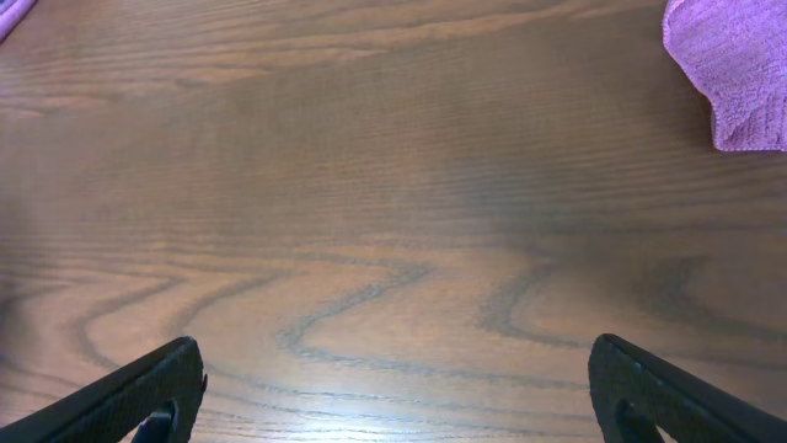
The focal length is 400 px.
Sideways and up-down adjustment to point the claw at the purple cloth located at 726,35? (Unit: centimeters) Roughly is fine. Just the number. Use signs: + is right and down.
[+21, -7]
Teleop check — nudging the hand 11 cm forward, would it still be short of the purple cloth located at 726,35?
yes
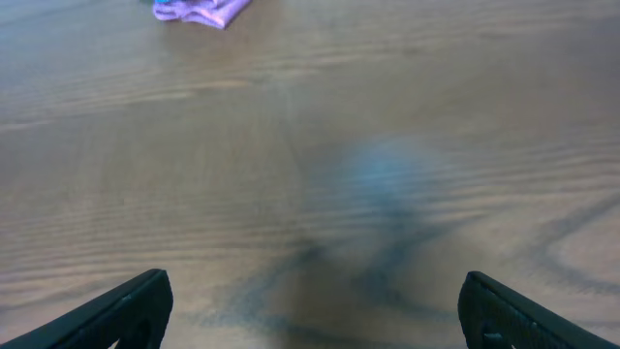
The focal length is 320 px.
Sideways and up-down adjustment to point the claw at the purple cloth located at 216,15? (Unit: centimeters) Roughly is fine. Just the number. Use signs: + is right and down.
[-11, -8]
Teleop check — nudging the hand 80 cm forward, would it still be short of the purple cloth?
no
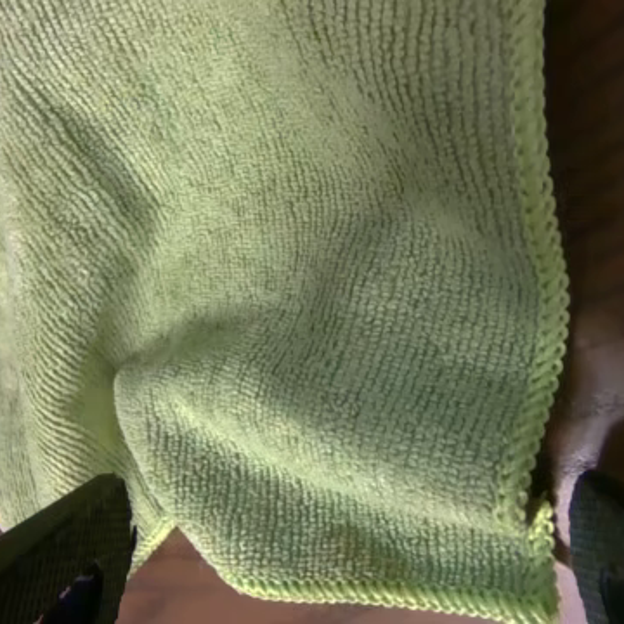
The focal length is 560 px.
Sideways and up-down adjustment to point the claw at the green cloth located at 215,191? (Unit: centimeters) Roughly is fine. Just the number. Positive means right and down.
[-3, -4]
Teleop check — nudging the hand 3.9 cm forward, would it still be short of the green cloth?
yes
